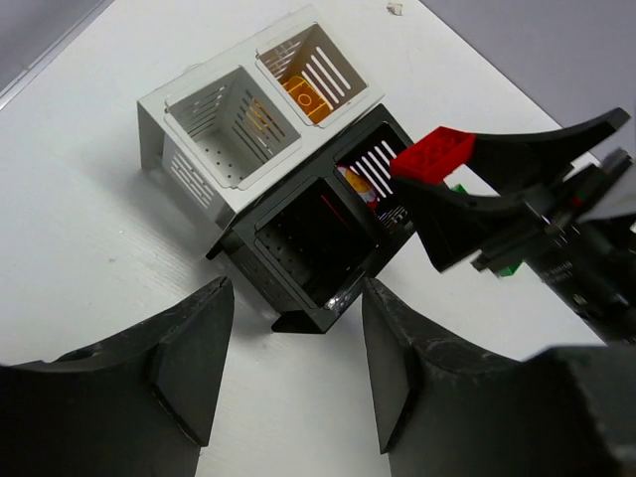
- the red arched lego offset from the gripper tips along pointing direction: 6 inches
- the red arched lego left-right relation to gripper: Right
